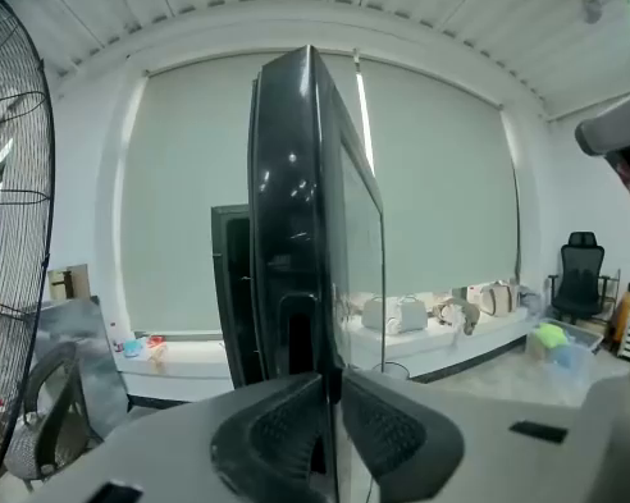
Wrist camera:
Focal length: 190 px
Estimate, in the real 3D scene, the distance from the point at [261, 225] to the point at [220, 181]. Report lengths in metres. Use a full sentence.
Measured in 3D, the distance from the point at [261, 225] to the point at [220, 181] is 1.260 m.

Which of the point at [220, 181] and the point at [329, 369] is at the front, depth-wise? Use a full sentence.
Between the point at [220, 181] and the point at [329, 369], the lens is nearest to the point at [329, 369].

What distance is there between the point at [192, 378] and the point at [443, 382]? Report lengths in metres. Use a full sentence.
Between the point at [192, 378] and the point at [443, 382], the distance is 1.669 m.

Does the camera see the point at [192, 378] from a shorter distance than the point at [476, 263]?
Yes.

